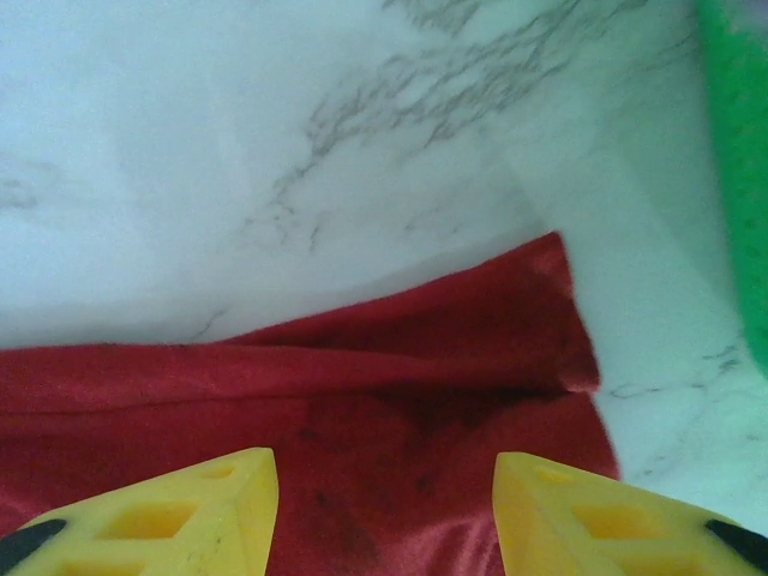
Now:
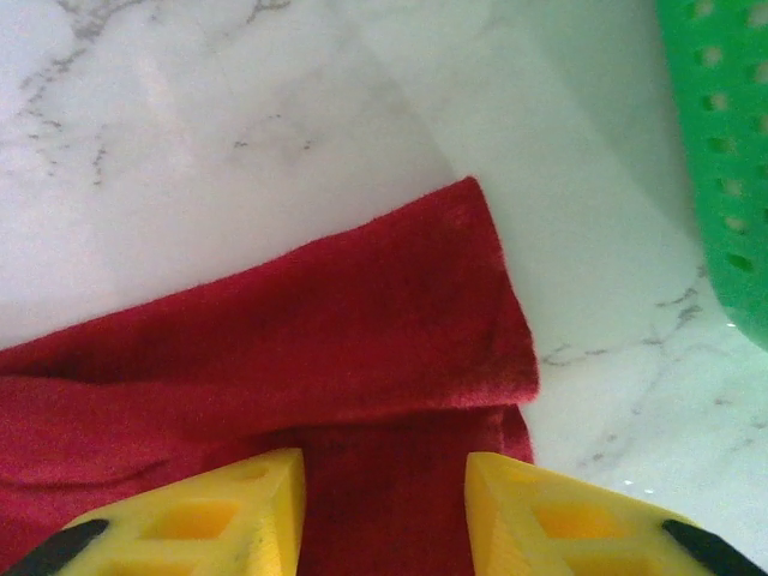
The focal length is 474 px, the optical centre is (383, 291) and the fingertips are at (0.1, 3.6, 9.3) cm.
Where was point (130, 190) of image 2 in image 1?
[331, 255]
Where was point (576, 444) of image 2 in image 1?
[632, 460]
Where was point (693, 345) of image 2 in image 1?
[730, 390]
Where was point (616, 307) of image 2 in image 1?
[670, 357]
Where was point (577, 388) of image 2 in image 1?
[635, 416]
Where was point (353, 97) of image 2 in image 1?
[491, 199]
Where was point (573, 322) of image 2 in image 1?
[634, 365]
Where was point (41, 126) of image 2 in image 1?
[282, 211]
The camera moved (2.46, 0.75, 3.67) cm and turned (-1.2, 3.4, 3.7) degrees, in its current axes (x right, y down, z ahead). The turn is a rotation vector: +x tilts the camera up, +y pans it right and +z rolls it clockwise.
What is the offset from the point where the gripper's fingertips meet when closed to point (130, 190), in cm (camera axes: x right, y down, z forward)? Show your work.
In image 1: (331, 255)
Lens distortion: small
Without the rotation = (331, 255) rotated by (1.2, -3.4, -3.7) degrees = (300, 249)
Parallax in x = 300 - 130 = 170 px
Pixels from centre = 300 - 383 = -83 px
Depth = (focal length * move right - pixels from centre * move ahead) / parallax = (474 * 2.46 - (-83) * 3.67) / 170 = (1166.04 - (-304.61)) / 170 = 1470.65 / 170 = 8.7 cm
Right of the camera = (x - centre x) * depth / focal length = (130 - 383) * 8.7 / 474 = -4.6 cm
Down from the camera = (y - centre y) * depth / focal length = (190 - 291) * 8.7 / 474 = -1.9 cm
Offset = (right, down, depth) - fingertips = (-4.6, -1.9, 8.7) - (0.1, 3.6, 9.3) = (-4.7, -5.5, -0.6) cm
If I closed now, would that point be between the fingertips? no
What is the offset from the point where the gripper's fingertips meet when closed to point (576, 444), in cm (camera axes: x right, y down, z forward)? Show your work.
In image 1: (632, 460)
Lens distortion: small, but the shift is too small to rely on once the turn is undone
Estimated depth ~ 11.4 cm
Right of the camera = (x - centre x) * depth / focal length = (576 - 383) * 11.4 / 474 = 4.6 cm
Down from the camera = (y - centre y) * depth / focal length = (444 - 291) * 11.4 / 474 = 3.7 cm
Offset = (right, down, depth) - fingertips = (4.6, 3.7, 11.4) - (0.1, 3.6, 9.3) = (4.5, 0.1, 2.1) cm
If I closed now, would that point be between the fingertips? no
